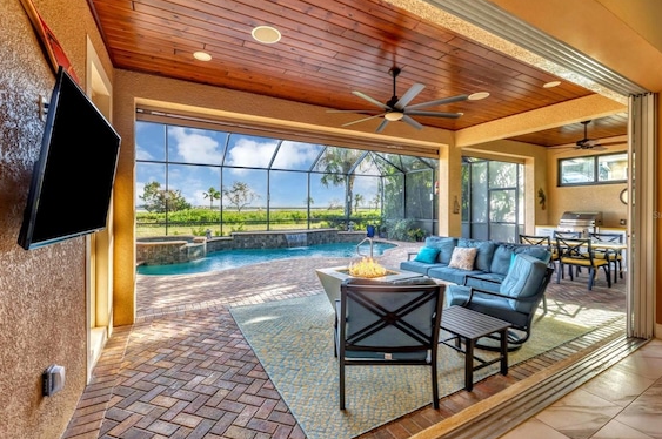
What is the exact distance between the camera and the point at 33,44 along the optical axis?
1333 millimetres

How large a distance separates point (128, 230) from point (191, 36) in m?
2.26

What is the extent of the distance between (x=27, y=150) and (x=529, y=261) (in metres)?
3.75

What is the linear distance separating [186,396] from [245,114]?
11.1 ft

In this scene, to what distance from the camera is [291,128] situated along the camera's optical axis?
4876 mm

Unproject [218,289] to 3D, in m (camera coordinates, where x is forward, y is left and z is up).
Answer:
(5.16, 1.92, -1.18)

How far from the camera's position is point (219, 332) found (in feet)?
11.2

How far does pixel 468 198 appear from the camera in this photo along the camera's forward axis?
10.7 metres

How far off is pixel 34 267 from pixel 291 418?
171 centimetres

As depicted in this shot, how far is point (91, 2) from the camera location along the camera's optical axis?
2.32 metres

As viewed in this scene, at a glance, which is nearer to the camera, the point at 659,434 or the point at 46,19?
the point at 46,19

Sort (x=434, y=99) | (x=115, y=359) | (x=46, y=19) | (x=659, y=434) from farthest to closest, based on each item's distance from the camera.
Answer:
(x=434, y=99)
(x=115, y=359)
(x=659, y=434)
(x=46, y=19)

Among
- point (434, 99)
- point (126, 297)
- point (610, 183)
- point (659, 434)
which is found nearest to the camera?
point (659, 434)

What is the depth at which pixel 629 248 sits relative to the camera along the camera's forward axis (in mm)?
3562

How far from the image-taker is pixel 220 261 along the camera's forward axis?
350 inches

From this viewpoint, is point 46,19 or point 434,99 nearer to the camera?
point 46,19

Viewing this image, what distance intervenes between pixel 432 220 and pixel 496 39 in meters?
10.1

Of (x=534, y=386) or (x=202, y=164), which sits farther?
(x=202, y=164)

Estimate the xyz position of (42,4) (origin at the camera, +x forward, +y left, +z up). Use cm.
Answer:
(151, 149, 111)

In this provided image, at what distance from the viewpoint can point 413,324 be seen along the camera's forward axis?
86.5 inches

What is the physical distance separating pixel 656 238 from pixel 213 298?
5.47 meters

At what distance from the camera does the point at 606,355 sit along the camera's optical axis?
9.90ft

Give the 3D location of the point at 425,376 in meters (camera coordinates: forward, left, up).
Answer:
(2.60, -0.77, -1.29)
